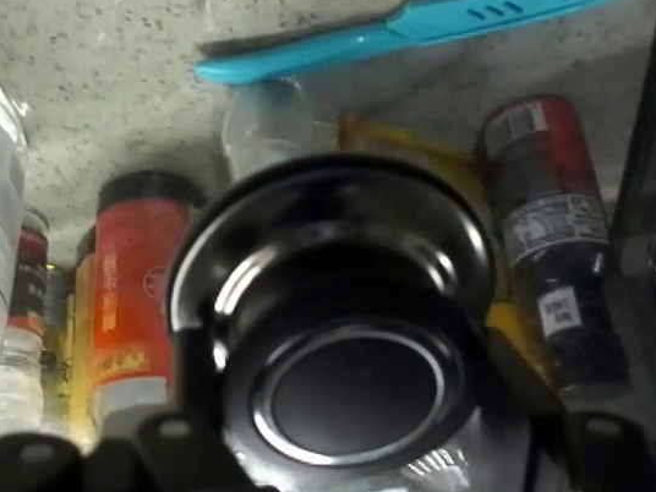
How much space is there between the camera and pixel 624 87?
50.1 centimetres

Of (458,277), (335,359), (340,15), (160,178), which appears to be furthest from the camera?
(160,178)

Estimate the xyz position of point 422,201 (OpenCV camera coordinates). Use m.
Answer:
(0.017, -0.008, 0.173)

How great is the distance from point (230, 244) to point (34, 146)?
358 mm

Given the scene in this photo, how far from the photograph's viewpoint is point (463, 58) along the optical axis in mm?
464

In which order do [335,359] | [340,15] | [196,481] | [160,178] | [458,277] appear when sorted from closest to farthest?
1. [196,481]
2. [335,359]
3. [458,277]
4. [340,15]
5. [160,178]

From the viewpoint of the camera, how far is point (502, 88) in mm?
490

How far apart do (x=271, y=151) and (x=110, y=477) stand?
326 mm

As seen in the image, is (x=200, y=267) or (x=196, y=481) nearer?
(x=196, y=481)

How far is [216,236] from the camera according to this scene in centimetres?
17.0

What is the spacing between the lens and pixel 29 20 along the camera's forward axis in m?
0.408

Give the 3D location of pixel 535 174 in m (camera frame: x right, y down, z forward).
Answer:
(0.103, -0.036, 0.483)

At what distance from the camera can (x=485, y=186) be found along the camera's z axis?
517 millimetres

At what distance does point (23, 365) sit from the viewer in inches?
19.31

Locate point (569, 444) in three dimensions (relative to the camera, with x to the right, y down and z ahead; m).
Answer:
(0.032, 0.027, 0.129)

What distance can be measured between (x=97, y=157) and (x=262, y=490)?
432 millimetres

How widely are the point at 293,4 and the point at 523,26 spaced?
0.363 ft

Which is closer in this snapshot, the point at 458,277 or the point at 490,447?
the point at 490,447

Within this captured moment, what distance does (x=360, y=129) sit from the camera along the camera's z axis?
1.638ft

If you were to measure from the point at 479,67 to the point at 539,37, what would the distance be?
31mm

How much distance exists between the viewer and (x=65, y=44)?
42.5 centimetres

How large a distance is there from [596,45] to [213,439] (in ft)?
1.297
